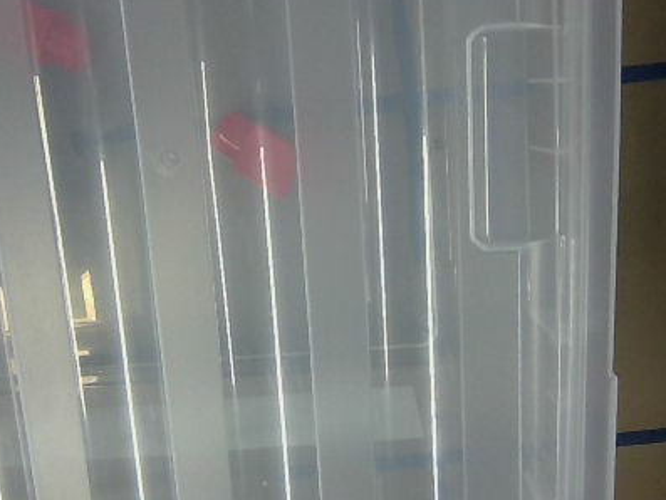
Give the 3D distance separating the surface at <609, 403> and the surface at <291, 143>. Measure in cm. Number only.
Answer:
18.9
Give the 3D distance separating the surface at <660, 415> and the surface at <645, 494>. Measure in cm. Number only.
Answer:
5.8
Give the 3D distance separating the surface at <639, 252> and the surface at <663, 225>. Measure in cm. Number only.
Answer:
2.2
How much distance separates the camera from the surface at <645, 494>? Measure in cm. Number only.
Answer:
52.2
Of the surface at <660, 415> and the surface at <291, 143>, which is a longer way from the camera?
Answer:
surface at <660, 415>
